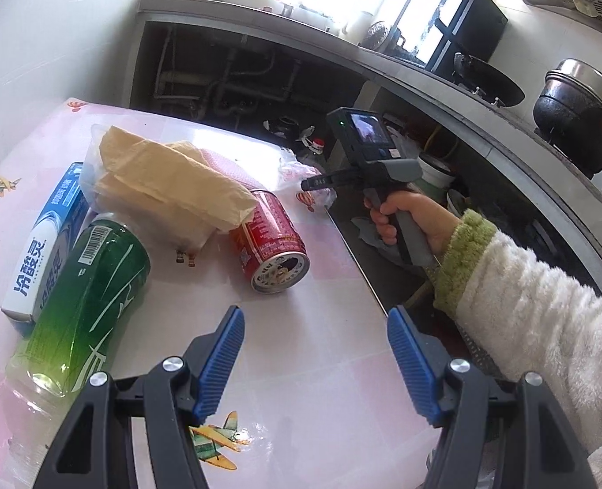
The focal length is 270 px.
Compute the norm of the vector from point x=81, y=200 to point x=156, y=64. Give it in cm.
135.7 cm
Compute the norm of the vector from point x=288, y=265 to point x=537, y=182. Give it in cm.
49.5 cm
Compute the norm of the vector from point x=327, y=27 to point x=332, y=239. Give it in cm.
153.1 cm
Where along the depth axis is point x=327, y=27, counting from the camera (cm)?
122.2 cm
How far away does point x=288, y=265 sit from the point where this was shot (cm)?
25.1 cm
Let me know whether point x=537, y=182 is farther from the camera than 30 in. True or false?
False
